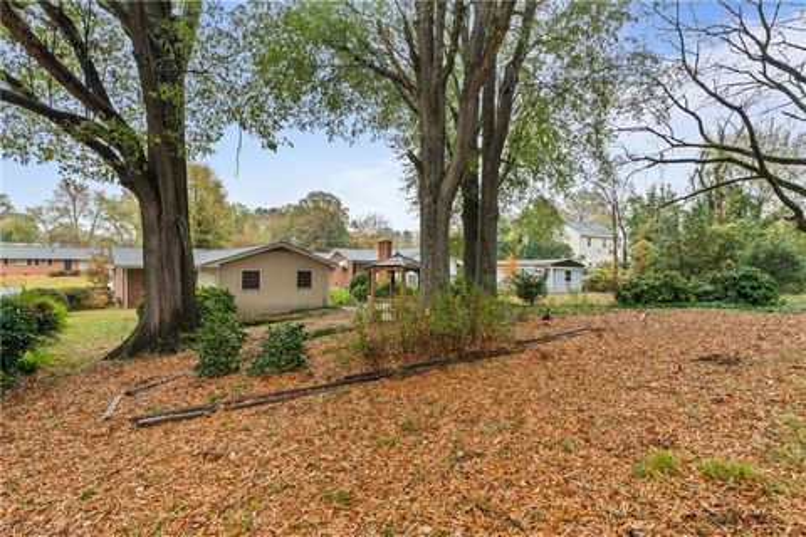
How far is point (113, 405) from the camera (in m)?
4.588
